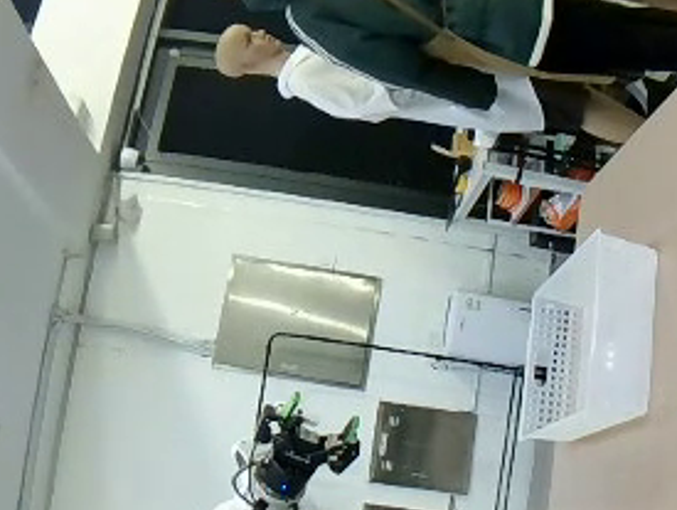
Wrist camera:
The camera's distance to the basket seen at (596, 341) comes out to 3.0 ft.
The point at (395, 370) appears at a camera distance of 13.8 ft.
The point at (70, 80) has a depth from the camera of 14.1 ft.
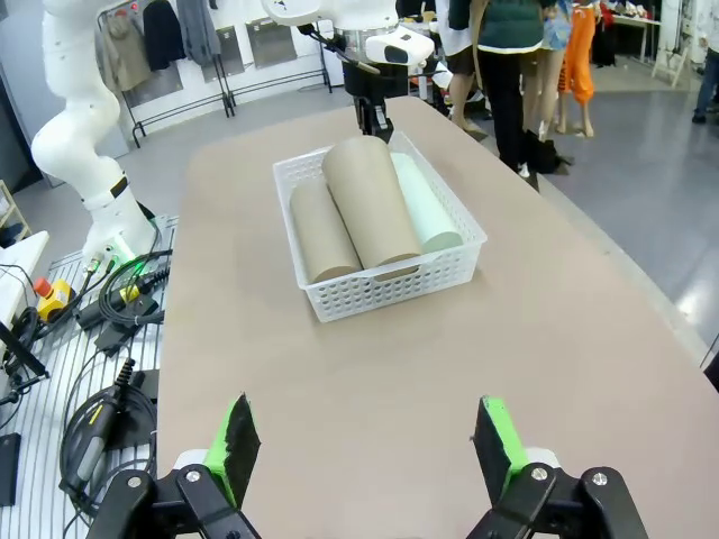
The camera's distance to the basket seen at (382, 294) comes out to 1.5 ft.
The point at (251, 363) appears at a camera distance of 1.4 ft.
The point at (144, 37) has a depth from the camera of 8.9 ft.
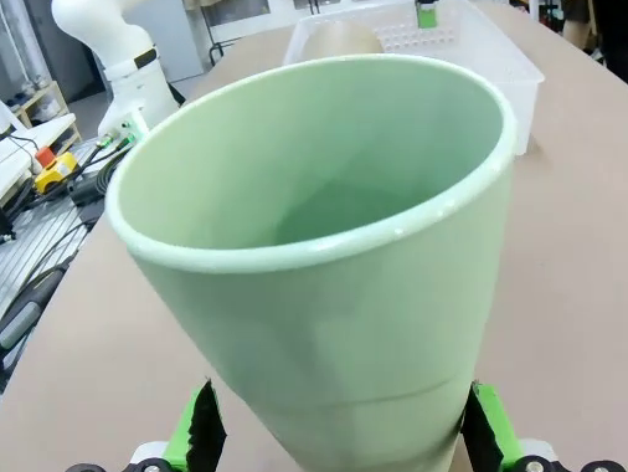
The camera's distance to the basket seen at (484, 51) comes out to 1.4 ft.
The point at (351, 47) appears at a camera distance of 1.3 ft.
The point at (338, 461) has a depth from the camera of 0.3 ft.
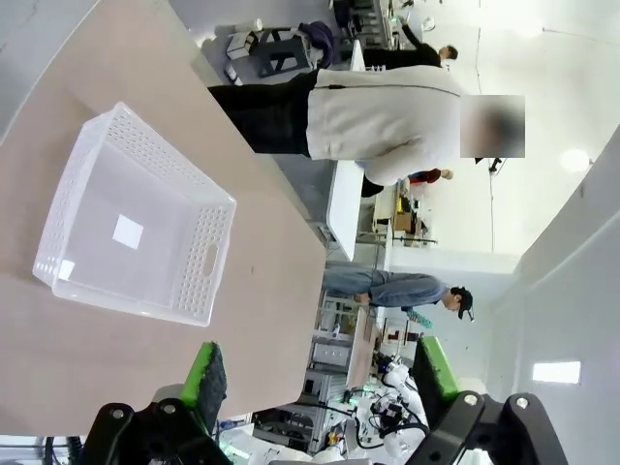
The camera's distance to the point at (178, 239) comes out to 1.8 ft.
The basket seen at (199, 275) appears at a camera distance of 1.8 ft.
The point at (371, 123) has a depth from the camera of 3.7 ft.
